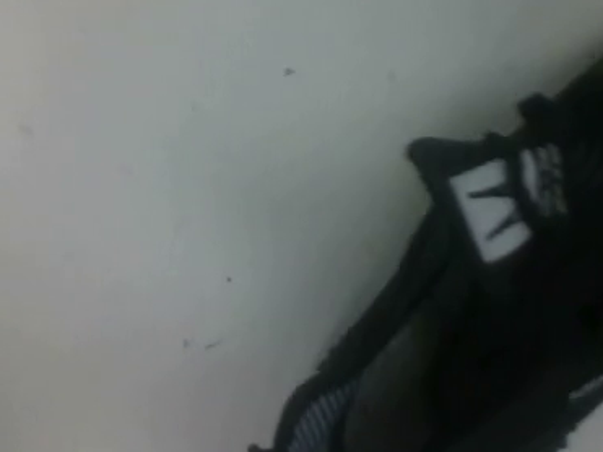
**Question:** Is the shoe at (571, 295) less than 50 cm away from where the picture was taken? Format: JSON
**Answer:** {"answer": true}

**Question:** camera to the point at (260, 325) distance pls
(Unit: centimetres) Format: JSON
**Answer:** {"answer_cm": 40.2}

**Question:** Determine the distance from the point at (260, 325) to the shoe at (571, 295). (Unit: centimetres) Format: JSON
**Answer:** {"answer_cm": 13.7}

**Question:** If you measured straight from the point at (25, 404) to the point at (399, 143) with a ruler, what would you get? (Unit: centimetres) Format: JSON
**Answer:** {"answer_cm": 19.3}

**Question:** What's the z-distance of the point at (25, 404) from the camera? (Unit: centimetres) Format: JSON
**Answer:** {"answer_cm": 42.8}

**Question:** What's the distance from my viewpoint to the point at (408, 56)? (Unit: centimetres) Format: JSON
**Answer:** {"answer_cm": 41.4}

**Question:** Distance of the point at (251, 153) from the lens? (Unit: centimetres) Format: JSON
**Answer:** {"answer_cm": 42.7}

